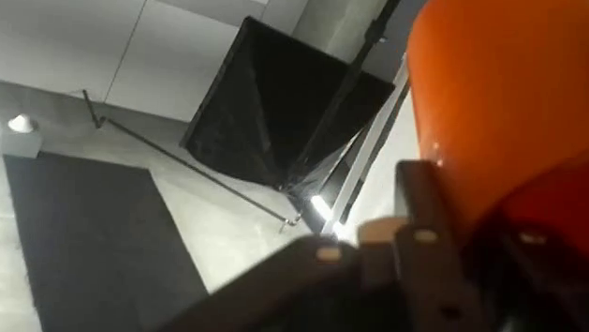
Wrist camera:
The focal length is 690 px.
How far does the spot at (552, 73) lie from the point of view of this shot? Round it. Say it as you would aloud. Answer: fourteen centimetres
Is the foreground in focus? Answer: No, the dark parts along the bottom are noticeably blurry.
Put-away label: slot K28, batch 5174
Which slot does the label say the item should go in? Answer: The label says it goes in slot K28.
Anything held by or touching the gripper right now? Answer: A smooth orange object is right up against the dark gripper parts, but I can't tell from this view if it's actually gripped.
What's the range from the camera to the point at (33, 325)? Round it. Say it as you would aloud. Answer: three hundred sixty-five centimetres
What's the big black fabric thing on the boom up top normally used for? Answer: Softening light for photo or video
Give me the direct distance from the point at (221, 189) to the spot at (552, 73). Round it. Say it as you would aloud. Answer: five hundred eighty-six centimetres
